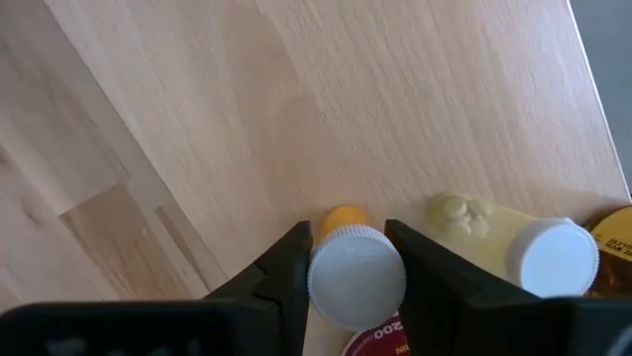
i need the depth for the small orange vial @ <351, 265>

roughly 80 millimetres

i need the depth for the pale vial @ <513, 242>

roughly 96 millimetres

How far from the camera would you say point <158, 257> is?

roughly 174 millimetres

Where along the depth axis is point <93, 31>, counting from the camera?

roughly 117 millimetres

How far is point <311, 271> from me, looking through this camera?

roughly 80 millimetres

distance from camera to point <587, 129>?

roughly 151 millimetres

